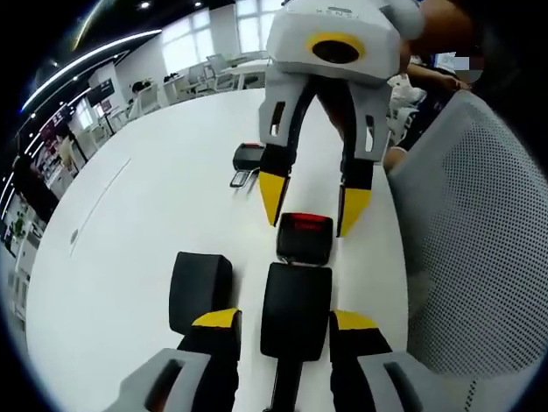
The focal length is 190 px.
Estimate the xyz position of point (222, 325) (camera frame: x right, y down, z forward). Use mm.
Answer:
(-28, 62, 81)

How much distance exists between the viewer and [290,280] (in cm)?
13.5

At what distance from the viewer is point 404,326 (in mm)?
118

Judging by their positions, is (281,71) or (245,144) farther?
(245,144)

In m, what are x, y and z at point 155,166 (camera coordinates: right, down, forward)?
(-0.239, -0.083, 0.314)

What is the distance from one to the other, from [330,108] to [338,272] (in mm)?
157

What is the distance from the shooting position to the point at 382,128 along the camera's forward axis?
4.57 inches

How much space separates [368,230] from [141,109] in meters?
2.191

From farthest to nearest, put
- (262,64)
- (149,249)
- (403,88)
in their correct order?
(262,64) → (403,88) → (149,249)

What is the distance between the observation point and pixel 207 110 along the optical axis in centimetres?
47.4

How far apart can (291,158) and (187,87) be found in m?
2.942

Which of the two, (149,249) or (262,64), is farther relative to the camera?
(262,64)

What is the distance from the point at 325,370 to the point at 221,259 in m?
0.137

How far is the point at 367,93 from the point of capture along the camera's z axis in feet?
0.352

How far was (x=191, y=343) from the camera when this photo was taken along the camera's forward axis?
0.062 meters

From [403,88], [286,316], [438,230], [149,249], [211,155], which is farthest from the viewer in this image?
[403,88]

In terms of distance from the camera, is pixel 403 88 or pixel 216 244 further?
pixel 403 88

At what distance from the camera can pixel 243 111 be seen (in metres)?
0.424

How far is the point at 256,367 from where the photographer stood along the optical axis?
0.114 meters

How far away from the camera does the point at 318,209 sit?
0.698 ft

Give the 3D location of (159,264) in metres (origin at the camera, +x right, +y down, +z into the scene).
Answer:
(-0.138, 0.066, 0.184)

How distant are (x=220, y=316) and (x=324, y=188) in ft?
0.638

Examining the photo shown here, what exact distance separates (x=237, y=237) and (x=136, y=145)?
47.6 cm
